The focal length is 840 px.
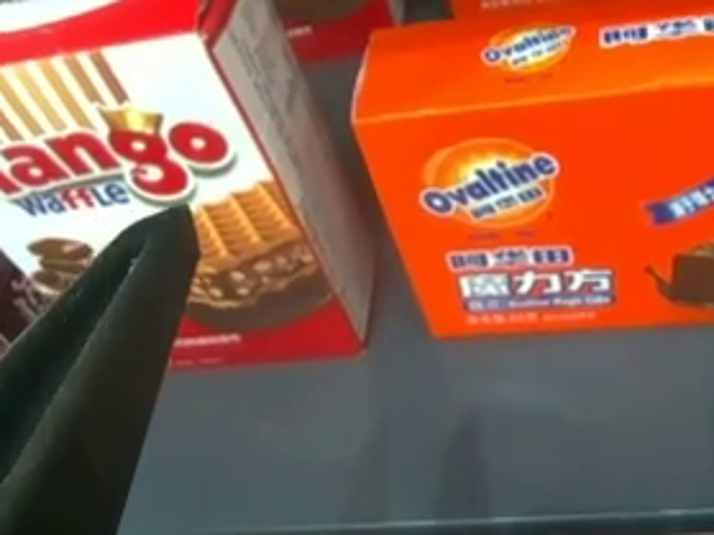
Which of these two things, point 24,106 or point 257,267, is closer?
point 24,106

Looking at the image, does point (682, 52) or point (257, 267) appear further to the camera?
point (257, 267)

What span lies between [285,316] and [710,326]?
0.448ft

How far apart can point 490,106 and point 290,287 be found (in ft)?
0.30

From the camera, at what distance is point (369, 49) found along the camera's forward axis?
0.764 ft

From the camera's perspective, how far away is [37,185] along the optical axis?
0.24 metres

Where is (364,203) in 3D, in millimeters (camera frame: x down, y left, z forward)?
(-24, -4, 325)

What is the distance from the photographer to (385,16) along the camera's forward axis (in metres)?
0.39

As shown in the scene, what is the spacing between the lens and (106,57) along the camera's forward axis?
20.1 centimetres

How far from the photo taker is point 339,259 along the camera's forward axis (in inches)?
10.62

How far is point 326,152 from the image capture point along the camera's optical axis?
0.26 meters

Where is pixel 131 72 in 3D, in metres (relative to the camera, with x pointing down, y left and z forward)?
(-0.045, 0.052, 0.203)

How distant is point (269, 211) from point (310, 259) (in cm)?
2.2

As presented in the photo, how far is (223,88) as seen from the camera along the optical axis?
8.14 inches

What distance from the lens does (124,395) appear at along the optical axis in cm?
10.6

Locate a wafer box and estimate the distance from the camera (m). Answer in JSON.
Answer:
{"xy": [124, 154], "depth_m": 0.225}

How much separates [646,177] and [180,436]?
0.17 metres

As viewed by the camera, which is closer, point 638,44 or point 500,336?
point 638,44
